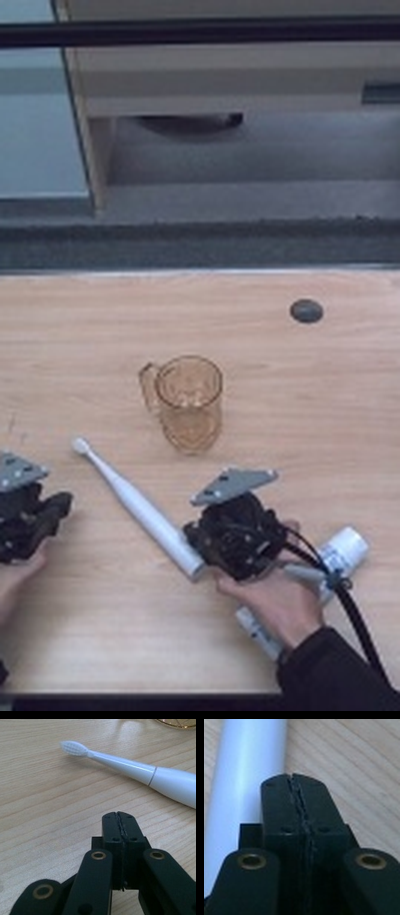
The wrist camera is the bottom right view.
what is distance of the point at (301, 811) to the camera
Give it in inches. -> 3.4 in.
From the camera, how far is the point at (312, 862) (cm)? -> 7.8 cm.
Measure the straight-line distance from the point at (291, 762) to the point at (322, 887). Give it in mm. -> 73 mm.
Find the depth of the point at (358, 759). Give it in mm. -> 142 mm.
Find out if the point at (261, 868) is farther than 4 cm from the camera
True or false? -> True.
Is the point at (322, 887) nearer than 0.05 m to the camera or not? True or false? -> False.
